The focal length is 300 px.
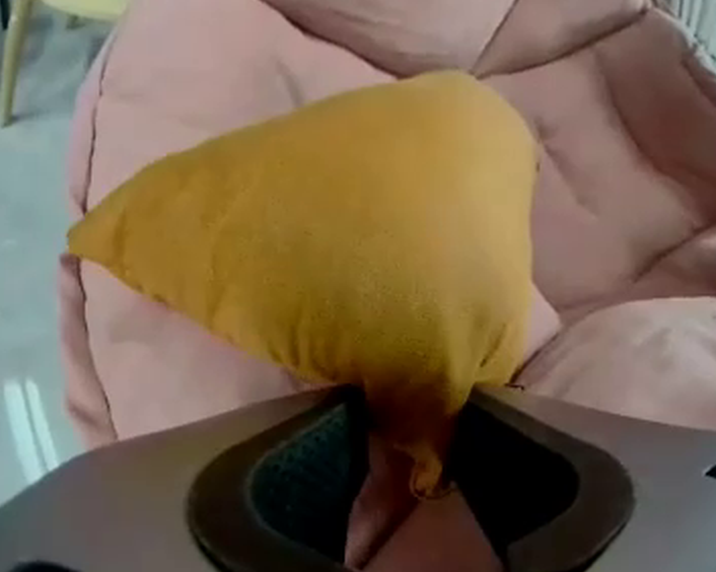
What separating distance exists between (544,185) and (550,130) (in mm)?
86

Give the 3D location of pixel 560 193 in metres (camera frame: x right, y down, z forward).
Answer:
(0.293, -0.128, 0.372)

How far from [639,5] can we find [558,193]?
0.40 m

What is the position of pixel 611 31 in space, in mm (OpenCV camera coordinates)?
(409, -409, 291)

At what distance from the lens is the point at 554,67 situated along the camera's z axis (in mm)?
345

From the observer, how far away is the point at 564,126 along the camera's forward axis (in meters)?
0.35

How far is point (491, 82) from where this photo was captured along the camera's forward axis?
367 millimetres

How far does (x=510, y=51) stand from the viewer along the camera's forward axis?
0.33 meters

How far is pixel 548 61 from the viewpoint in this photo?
345 mm

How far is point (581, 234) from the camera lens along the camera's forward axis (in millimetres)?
368

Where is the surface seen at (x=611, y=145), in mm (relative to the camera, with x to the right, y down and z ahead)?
(377, -202, 333)

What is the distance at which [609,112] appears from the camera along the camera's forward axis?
32.6cm

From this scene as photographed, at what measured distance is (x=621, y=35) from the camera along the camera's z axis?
0.936 ft

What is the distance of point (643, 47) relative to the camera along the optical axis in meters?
0.27
